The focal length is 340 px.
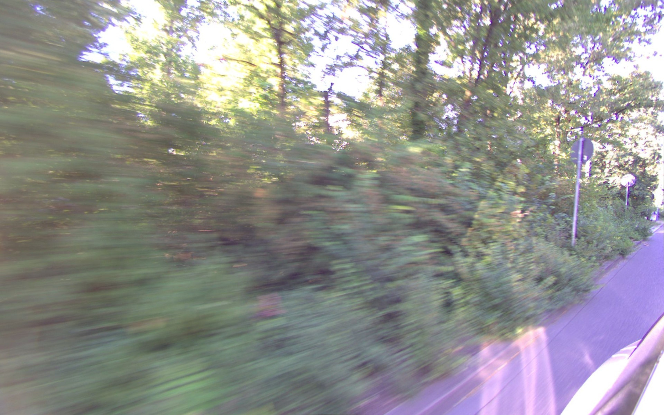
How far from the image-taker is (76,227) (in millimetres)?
2257

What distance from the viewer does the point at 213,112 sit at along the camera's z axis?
12.2 feet

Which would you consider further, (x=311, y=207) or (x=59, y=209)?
(x=311, y=207)

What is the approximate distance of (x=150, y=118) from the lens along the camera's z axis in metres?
3.21

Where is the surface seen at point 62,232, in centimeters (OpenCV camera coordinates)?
(-153, 16, 199)

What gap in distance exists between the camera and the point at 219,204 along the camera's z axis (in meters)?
3.77

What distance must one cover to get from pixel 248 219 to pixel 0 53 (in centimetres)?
202

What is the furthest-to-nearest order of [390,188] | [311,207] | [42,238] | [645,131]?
[645,131], [390,188], [311,207], [42,238]

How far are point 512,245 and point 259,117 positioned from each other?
365 centimetres

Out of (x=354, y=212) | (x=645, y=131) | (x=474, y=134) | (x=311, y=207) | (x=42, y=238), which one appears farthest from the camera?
(x=645, y=131)

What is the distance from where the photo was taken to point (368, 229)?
3.31m

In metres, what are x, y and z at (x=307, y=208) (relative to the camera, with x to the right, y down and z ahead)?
(-0.22, 0.04, 3.72)

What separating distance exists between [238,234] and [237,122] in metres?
1.13

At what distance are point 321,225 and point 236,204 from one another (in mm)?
890

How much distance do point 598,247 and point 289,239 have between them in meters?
9.53

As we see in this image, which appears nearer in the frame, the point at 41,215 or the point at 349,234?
the point at 41,215

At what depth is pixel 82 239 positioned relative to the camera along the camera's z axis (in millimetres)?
2106

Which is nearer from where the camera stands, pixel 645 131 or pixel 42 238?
pixel 42 238

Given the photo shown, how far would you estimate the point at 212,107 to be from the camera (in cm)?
370

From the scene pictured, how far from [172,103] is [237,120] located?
2.10ft

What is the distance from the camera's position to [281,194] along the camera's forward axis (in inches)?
153

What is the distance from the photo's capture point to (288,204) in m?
3.74

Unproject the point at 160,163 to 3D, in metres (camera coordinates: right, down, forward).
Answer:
(-1.74, -0.40, 3.57)
